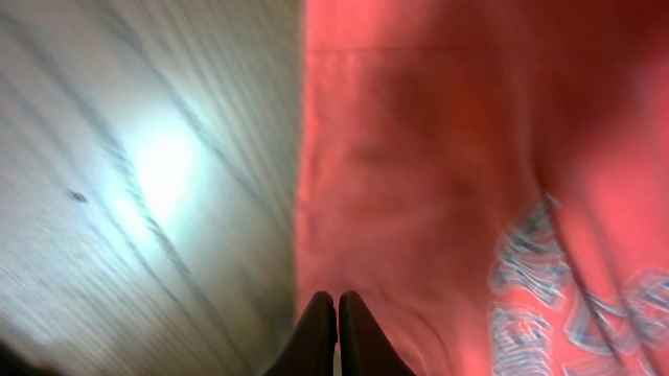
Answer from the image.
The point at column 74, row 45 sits 16.1 cm from the camera.
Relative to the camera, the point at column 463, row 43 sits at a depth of 17.6 cm.
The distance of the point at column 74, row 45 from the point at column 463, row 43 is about 19.3 cm.
